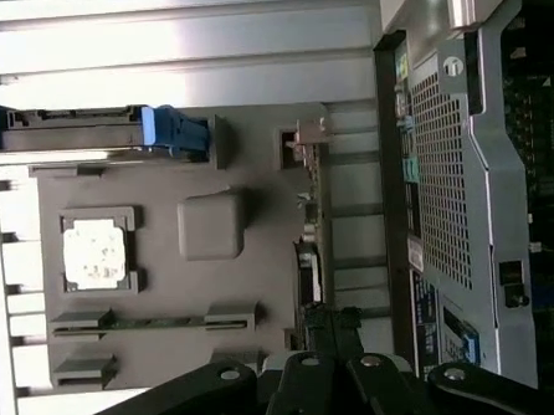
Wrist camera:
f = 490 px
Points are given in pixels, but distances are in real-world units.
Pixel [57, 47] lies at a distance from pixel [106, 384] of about 25.2 centimeters.
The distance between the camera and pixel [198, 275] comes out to 37.3 centimeters.
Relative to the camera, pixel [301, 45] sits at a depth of 36.1 centimeters.
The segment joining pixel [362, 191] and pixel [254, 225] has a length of 8.5 centimeters.
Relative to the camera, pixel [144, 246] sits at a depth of 37.2 centimeters.
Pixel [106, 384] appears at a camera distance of 36.5 centimeters.
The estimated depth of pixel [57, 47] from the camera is 37.1 centimeters.
